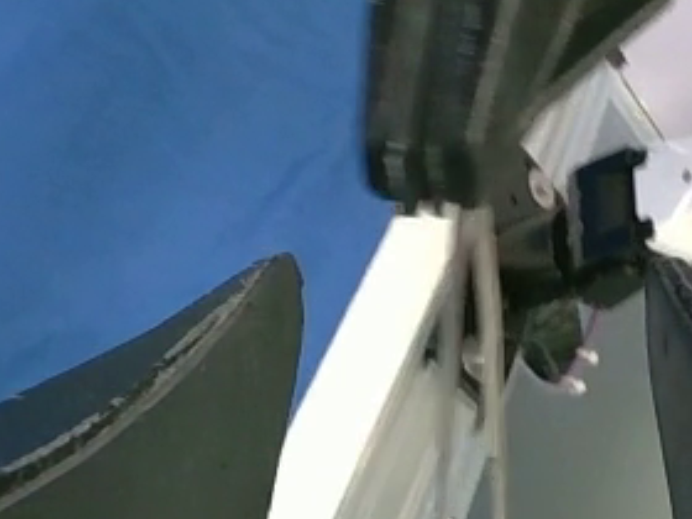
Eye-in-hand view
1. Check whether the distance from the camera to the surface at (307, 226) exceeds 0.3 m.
yes
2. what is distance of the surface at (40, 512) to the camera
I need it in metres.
about 0.07 m
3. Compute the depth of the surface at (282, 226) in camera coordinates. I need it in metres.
about 0.55 m
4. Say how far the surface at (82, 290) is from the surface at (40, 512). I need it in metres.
about 0.40 m
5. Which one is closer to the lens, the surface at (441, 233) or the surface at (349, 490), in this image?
the surface at (349, 490)
